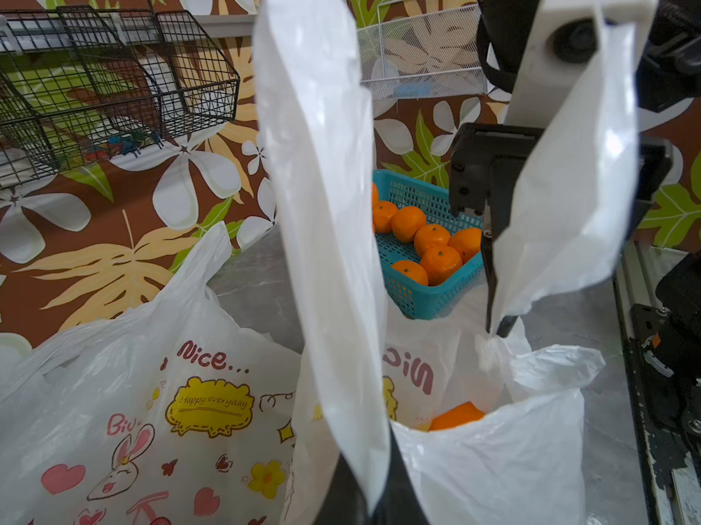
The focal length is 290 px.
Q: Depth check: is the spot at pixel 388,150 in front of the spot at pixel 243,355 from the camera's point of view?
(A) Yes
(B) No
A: (B) No
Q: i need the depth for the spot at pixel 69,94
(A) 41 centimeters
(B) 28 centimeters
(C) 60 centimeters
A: (A) 41 centimeters
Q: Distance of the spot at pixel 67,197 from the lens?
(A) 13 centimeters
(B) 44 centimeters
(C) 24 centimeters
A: (B) 44 centimeters
